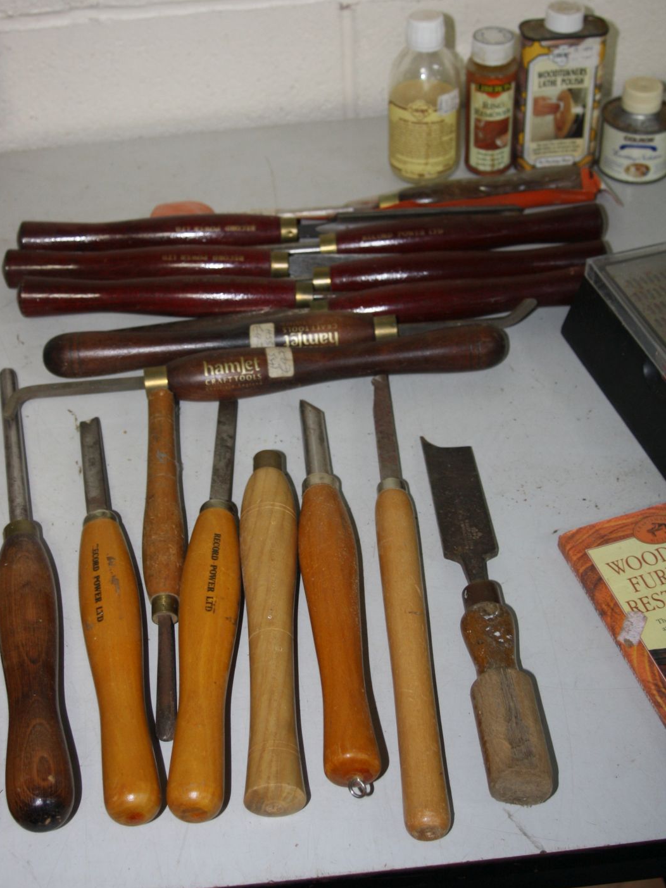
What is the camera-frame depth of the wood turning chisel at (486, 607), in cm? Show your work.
Opposite edges: (456, 447), (527, 806)
True span across the line of sight ~ 22.5 cm
Span in the image = sqrt((527 - 456)**2 + (806 - 447)**2) = 366 px
Focal length ~ 940 px
Distance = focal length * true span / span in the image = 940 * 22.5 / 366 = 57.8 cm
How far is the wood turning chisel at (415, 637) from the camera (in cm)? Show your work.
Opposite edges: (383, 376), (430, 839)
True span across the line of sight ~ 28.4 cm
Span in the image = sqrt((430 - 383)**2 + (839 - 376)**2) = 465 px
Distance = focal length * true span / span in the image = 940 * 28.4 / 465 = 57.4 cm
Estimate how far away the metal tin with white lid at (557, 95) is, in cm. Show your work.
Opposite edges: (561, 0), (554, 167)
True span across the line of sight ~ 16.6 cm
Span in the image = sqrt((561 - 554)**2 + (167 - 0)**2) = 167 px
Distance = focal length * true span / span in the image = 940 * 16.6 / 167 = 93.4 cm
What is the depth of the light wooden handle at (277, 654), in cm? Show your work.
Opposite edges: (269, 449), (275, 816)
True span across the line of sight ~ 22.5 cm
Span in the image = sqrt((275 - 269)**2 + (816 - 449)**2) = 367 px
Distance = focal length * true span / span in the image = 940 * 22.5 / 367 = 57.6 cm
